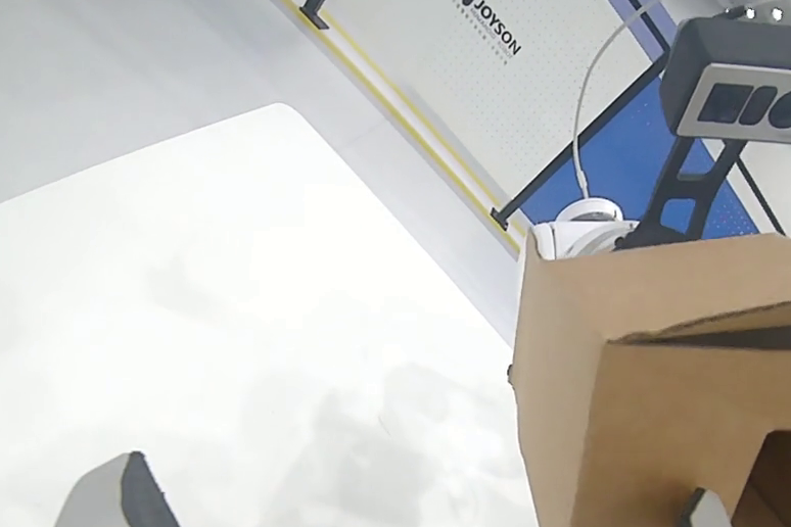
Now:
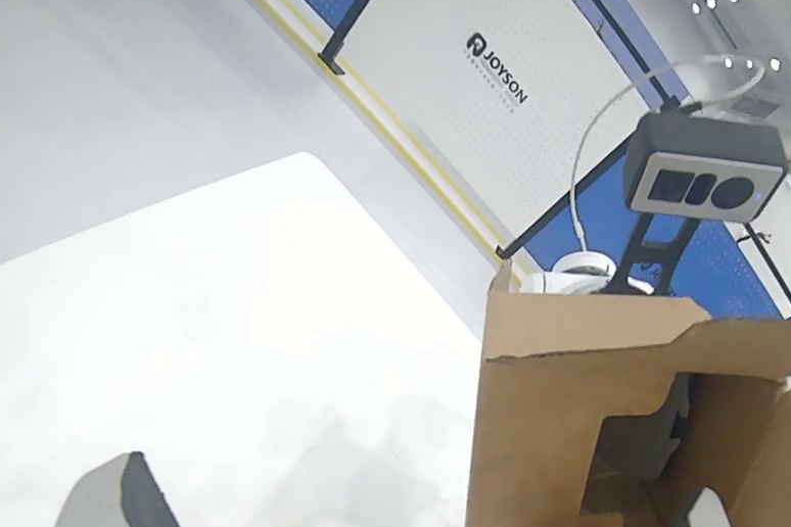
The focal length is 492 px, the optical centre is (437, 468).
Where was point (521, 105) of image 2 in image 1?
[515, 57]
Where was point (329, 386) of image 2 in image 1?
[316, 358]
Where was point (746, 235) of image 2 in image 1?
[750, 190]
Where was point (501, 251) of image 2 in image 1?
[496, 214]
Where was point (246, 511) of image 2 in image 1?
[229, 495]
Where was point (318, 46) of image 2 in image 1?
out of view
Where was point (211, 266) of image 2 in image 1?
[183, 230]
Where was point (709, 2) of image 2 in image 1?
out of view
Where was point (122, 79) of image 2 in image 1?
[93, 39]
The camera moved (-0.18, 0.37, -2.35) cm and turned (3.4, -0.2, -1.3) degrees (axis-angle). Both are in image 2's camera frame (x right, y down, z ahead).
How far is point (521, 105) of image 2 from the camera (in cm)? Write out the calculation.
In image 1: (515, 57)
Lens distortion: too large to triangulate
Estimated depth ≈ 253.4 cm
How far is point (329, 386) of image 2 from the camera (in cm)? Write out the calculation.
In image 1: (316, 358)
Lens distortion: small
Corrected for the turn = (316, 358) rotated by (-3.4, 0.2, 1.3) degrees = (321, 386)
Disparity in x = 321 - 329 = -8 px, too small to triangulate
Estimated depth ≈ 45.8 cm
